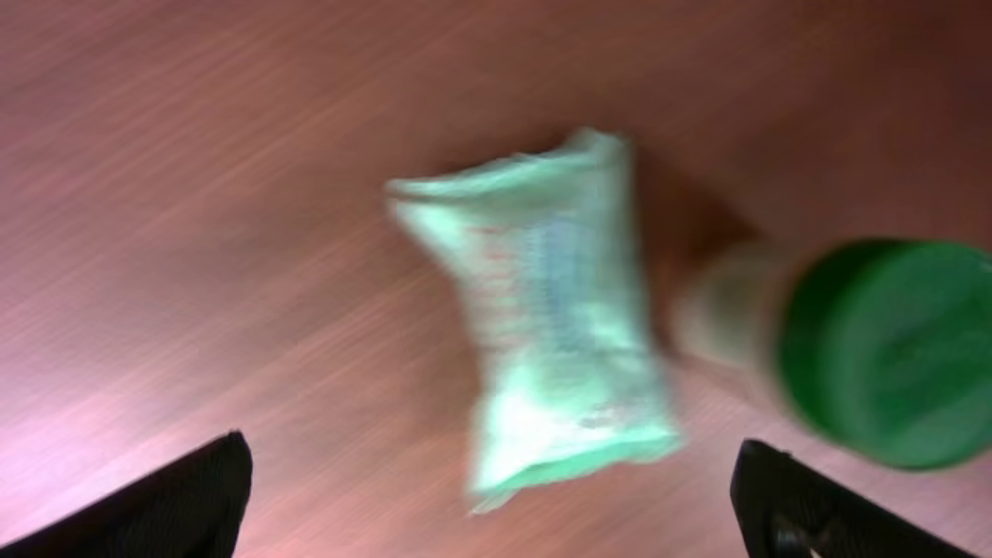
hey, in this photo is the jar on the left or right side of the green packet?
right
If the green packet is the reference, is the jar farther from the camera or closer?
closer
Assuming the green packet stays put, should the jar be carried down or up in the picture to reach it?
up
